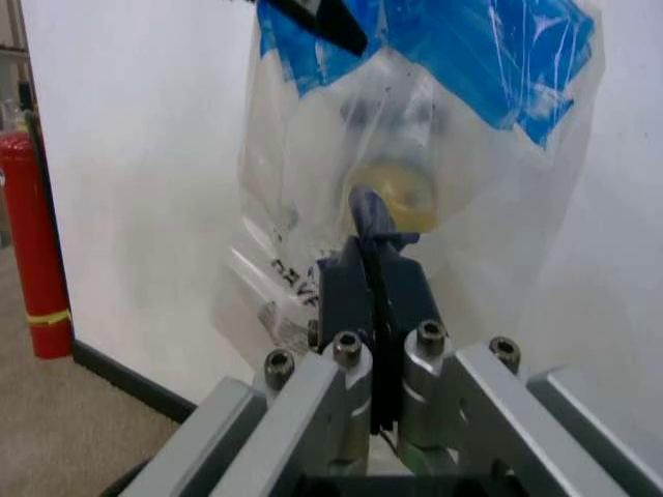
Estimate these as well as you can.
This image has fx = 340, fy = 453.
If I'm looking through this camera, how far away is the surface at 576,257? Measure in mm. 360 mm
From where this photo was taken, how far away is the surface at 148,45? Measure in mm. 557 mm
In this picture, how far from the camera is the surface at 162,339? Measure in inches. 27.0 in
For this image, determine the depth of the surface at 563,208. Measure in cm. 35.7 cm
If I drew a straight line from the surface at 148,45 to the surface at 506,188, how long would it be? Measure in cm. 56.7 cm
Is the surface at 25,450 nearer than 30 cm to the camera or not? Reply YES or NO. NO
